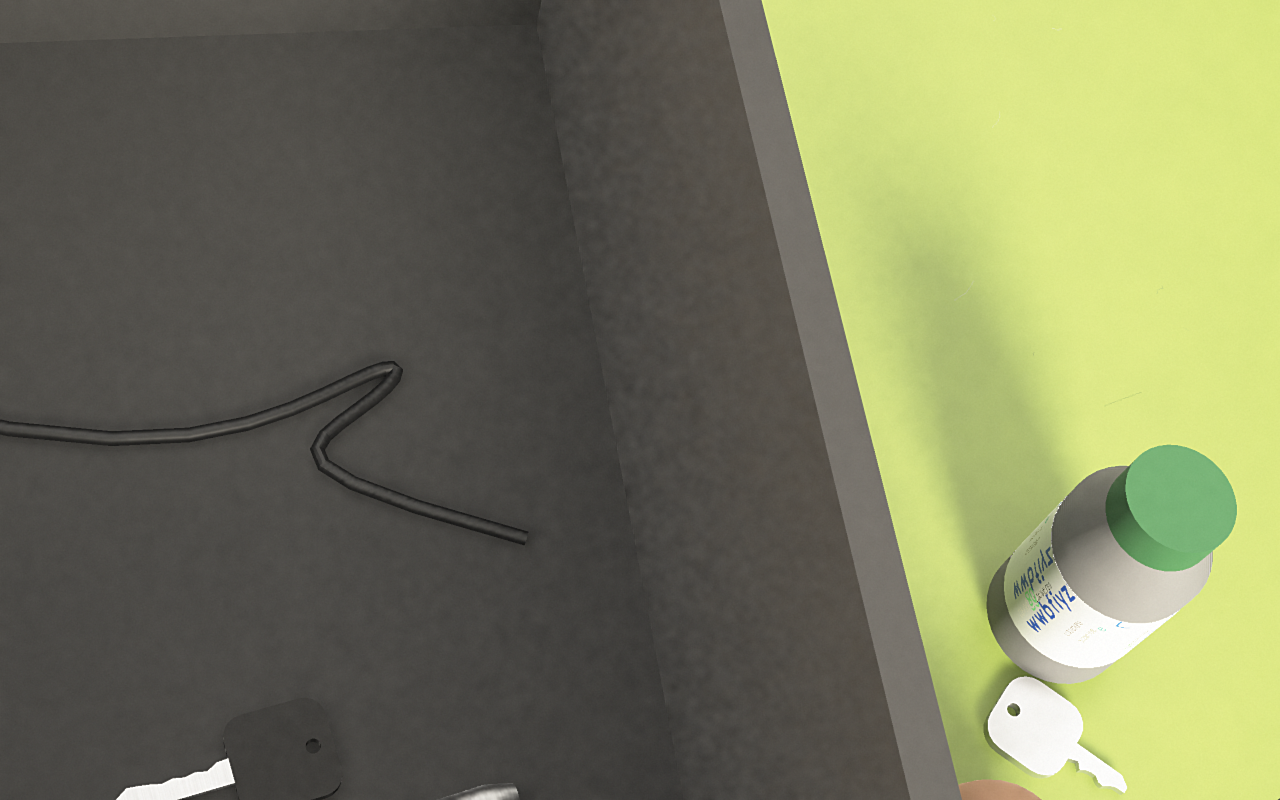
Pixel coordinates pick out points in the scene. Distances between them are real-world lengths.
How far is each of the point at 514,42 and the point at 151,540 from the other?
0.665 feet

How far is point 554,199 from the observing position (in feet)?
1.96

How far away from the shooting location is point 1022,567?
53.8cm

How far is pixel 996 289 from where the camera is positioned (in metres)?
0.61

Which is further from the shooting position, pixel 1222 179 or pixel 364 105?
pixel 1222 179

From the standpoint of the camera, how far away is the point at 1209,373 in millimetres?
615

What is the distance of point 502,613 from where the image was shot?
0.53 meters

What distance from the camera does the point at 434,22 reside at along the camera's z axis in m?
0.61

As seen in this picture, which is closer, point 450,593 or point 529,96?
point 450,593

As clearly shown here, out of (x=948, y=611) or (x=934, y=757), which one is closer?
(x=934, y=757)

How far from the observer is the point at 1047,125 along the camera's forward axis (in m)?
0.65

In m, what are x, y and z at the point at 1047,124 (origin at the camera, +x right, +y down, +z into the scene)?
(0.137, -0.093, 0.648)

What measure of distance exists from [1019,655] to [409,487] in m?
0.18

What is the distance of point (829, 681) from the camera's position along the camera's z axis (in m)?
0.39

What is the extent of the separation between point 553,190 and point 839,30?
123 millimetres

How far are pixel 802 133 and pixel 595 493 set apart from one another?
0.15m

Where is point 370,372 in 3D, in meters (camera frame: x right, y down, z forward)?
(-0.077, -0.008, 0.554)
